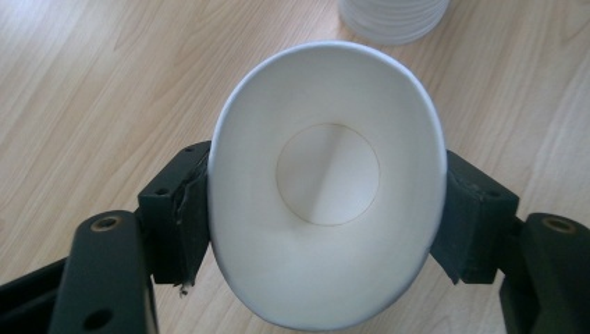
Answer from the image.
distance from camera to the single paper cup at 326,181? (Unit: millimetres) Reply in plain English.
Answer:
Depth: 138 millimetres.
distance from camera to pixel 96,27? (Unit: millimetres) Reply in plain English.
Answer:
Depth: 240 millimetres.
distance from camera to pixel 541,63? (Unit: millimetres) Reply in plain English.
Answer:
Depth: 184 millimetres.
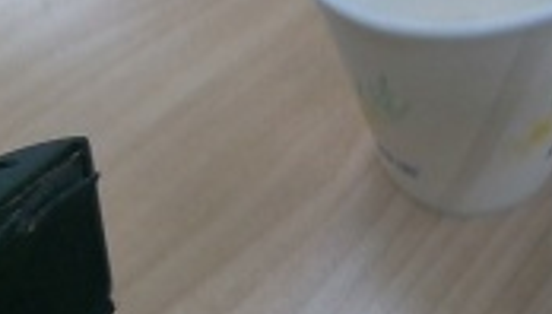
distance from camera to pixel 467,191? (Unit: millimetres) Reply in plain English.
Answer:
Depth: 171 millimetres.
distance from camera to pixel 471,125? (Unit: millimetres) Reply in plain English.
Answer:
Depth: 143 millimetres.
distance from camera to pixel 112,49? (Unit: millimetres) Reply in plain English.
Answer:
Depth: 253 millimetres.
